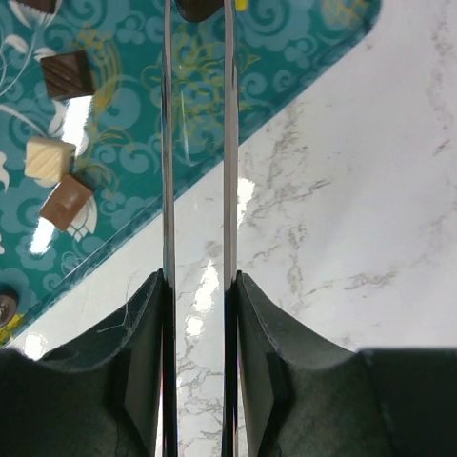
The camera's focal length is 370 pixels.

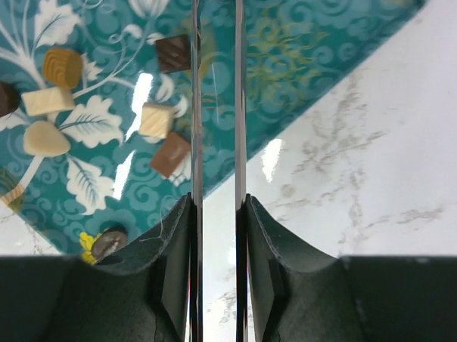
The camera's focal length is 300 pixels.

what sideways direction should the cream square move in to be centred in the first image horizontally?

right

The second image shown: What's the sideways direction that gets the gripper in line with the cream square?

left

